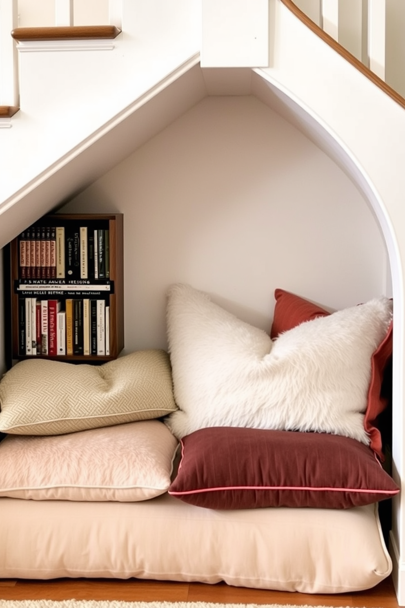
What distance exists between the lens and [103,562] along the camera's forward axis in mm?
1955

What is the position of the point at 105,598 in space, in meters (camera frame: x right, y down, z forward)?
(-0.29, 0.87, 1.92)

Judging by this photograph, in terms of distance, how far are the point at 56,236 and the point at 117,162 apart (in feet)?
1.32

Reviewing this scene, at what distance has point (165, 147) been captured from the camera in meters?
2.65

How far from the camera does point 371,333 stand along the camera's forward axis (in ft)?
7.26

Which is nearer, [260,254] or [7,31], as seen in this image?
[7,31]

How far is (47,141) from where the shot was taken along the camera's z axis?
1.94 metres

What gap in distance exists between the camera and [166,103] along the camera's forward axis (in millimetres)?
2232

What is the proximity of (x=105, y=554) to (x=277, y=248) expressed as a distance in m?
1.35

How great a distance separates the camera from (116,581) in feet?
6.57

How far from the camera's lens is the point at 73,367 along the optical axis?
2.38 m

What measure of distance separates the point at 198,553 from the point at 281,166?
1.51m

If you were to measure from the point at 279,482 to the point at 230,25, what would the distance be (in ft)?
4.42

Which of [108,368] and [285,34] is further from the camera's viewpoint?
[108,368]

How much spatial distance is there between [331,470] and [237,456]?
0.28 metres

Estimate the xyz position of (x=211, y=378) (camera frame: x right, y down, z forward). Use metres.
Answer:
(0.03, 0.26, 2.25)

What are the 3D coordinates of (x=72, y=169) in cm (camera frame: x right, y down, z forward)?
(-43, -44, 214)

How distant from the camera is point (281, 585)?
6.35ft

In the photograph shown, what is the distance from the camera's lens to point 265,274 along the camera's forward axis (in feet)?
8.78

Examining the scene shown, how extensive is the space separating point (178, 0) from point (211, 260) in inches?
41.9

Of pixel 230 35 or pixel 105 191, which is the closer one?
pixel 230 35
